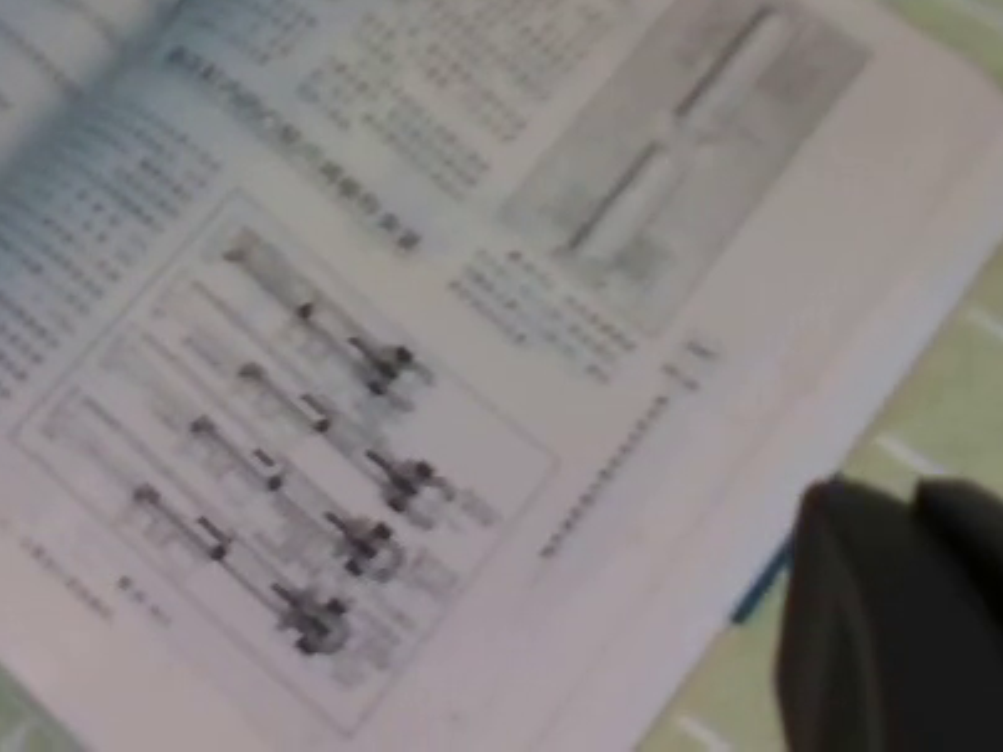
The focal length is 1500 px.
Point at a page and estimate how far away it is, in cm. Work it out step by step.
Pixel: (376, 393)
Edge pixels: (153, 48), (737, 594)
Size in pixels = sqrt((737 - 153)^2 + (594 - 48)^2) = 799 px
Actual size ≈ 19.9 cm
Distance = focal length * actual size / size in pixels = 1500 * 19.9 / 799 = 37.4 cm
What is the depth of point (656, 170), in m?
0.392
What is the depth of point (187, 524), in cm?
35.6
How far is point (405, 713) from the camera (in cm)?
33.9
